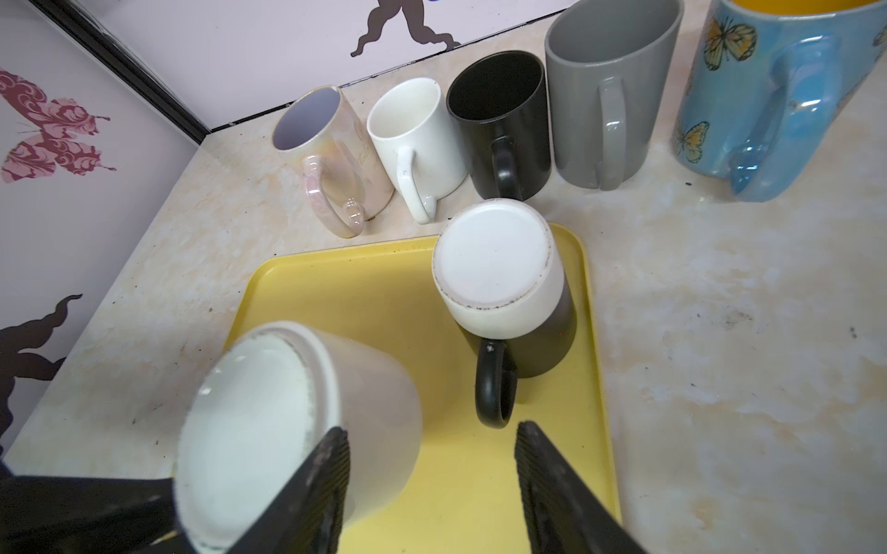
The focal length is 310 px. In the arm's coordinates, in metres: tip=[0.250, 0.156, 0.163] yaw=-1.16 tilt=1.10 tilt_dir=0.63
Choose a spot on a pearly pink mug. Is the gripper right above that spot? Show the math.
Pearly pink mug: pixel (336, 143)
Going straight down, the gripper lands at: (515, 464)
Offset right in the picture ≈ -0.111 m
Offset up in the picture ≈ 0.243 m
Picture right, in the arm's axes = (cos(yaw), sin(yaw)) = (cos(-1.16), sin(-1.16)) = (0.399, -0.917)
Picture up, in the arm's axes = (-sin(yaw), cos(yaw)) = (0.917, 0.399)
Move = offset right * picture right + offset up * picture up = -0.111 * (0.399, -0.917) + 0.243 * (0.917, 0.399) = (0.179, 0.199) m
Goal = tip + move = (0.250, 0.156) + (0.179, 0.199) = (0.429, 0.355) m
Distance to move = sqrt(0.179^2 + 0.199^2) = 0.268 m
Lined up (within 0.02 m)? 0.268 >= 0.02, so no
